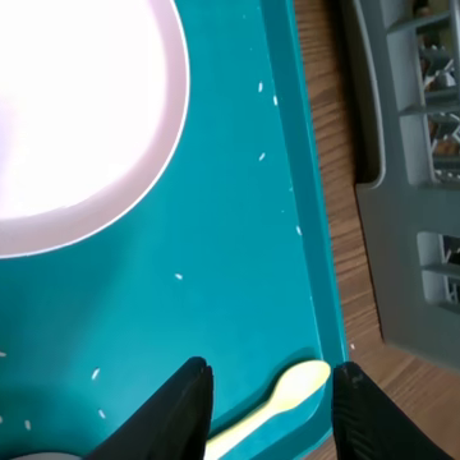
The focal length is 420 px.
Query: which closer to fingertip, the pale yellow spoon seen at (304, 377) or the smooth teal tray seen at (86, 307)
Result: the smooth teal tray
